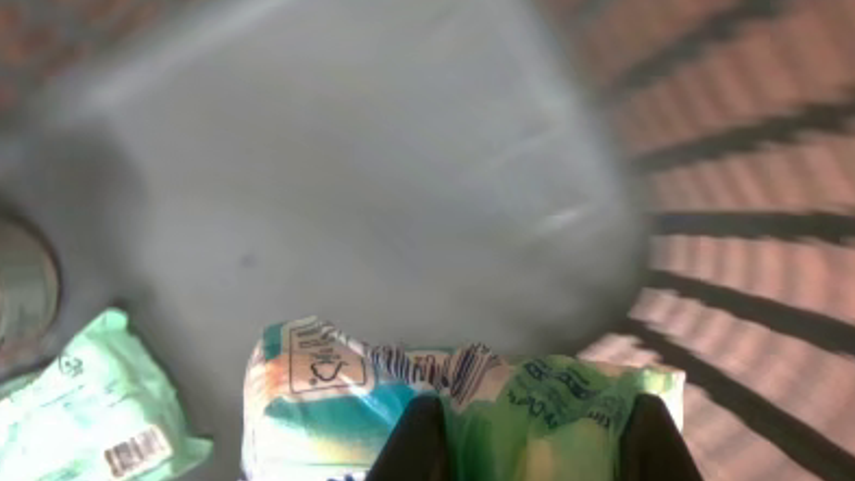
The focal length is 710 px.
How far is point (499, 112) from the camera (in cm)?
33.5
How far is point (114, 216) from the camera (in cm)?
32.2
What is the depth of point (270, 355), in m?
0.115
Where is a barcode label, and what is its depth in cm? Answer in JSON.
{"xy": [146, 449], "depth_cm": 30.3}
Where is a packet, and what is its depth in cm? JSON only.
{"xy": [59, 442], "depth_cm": 29.7}
